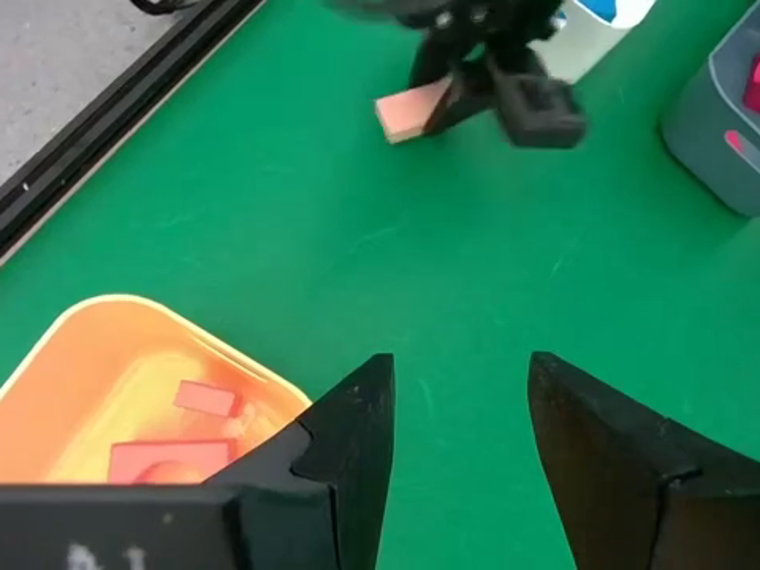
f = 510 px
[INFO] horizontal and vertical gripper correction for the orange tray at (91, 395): Left 0.191 m, then down 0.097 m
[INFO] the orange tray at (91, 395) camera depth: 0.284 m
